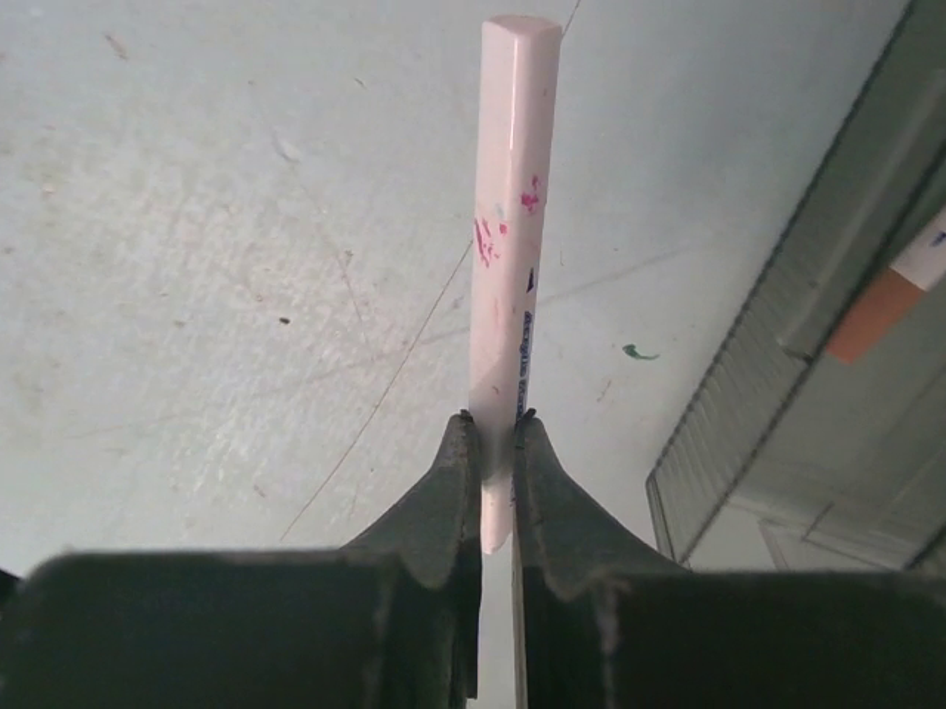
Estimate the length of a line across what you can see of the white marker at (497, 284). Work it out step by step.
True size ≈ 1.2 cm
Opposite edges: (472, 283), (535, 286)
Size in pixels = √((535 - 472)² + (286 - 283)²) = 63 px
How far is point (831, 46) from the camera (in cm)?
17.5
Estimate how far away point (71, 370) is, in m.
0.238
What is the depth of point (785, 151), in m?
0.189
